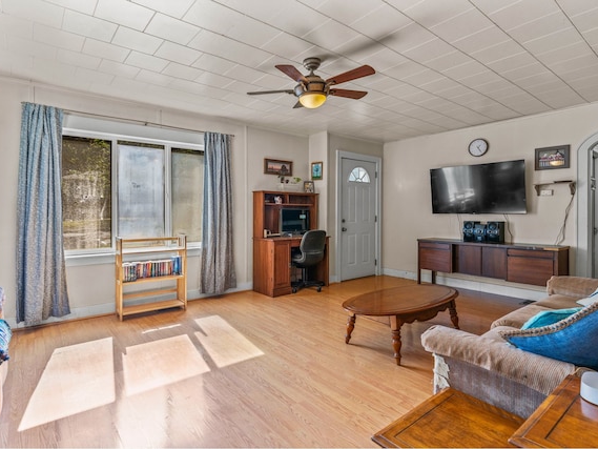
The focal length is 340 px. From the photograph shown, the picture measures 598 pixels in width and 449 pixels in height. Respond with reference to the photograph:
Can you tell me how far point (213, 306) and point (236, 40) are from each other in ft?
10.2

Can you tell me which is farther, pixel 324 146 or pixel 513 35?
pixel 324 146

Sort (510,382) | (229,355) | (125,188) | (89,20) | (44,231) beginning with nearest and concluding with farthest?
(510,382) < (89,20) < (229,355) < (44,231) < (125,188)

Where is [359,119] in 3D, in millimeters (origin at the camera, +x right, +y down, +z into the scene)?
(865, -1498, 4849)

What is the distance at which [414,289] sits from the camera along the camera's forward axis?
3508 mm

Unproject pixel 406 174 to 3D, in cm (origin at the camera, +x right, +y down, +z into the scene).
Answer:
(195, -92, 623)

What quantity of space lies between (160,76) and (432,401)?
3.44 metres

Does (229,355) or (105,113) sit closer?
(229,355)

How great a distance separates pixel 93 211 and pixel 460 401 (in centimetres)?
417

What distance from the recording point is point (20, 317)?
11.1 ft

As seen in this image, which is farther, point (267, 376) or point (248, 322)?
point (248, 322)

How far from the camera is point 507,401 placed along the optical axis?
1.38 m

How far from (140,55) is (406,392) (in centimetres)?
335

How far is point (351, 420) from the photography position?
6.60 feet

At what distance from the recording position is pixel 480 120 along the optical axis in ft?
16.4

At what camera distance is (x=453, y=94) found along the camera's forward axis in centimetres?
388

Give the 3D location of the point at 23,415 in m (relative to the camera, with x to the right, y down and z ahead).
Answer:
(-1.67, 1.16, 1.99)

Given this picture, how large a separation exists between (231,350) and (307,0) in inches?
108

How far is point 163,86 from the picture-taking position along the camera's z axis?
3.54m

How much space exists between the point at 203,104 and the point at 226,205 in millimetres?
1392

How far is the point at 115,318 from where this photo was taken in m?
3.86

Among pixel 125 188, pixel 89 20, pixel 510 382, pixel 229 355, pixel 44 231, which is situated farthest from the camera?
pixel 125 188

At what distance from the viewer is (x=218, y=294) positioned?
4857mm
